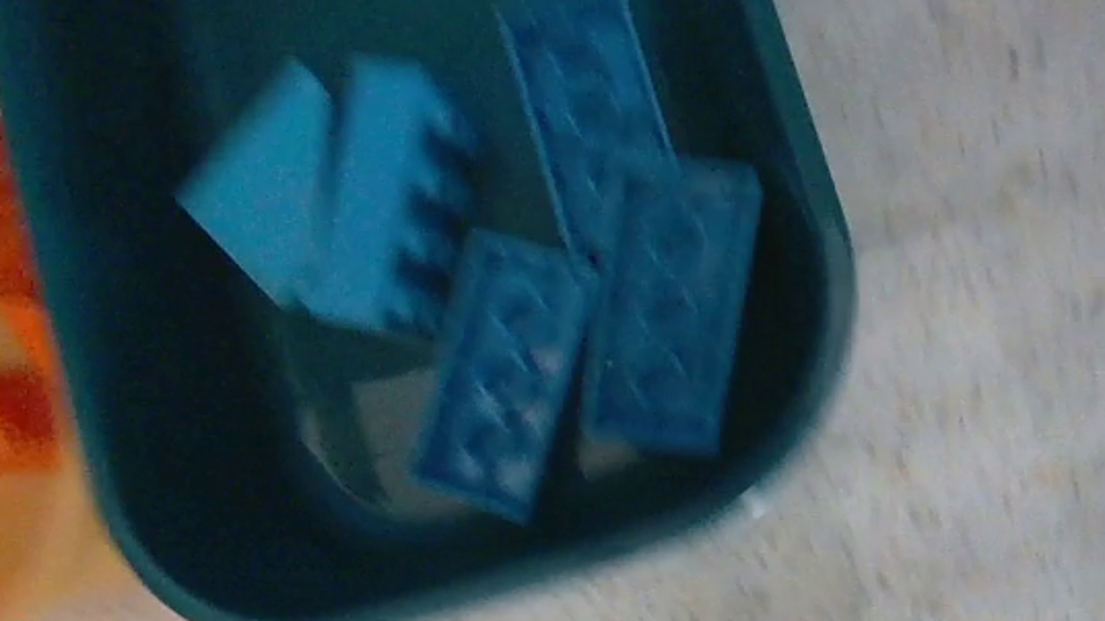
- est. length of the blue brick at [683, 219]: 3 inches
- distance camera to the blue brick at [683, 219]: 7 inches
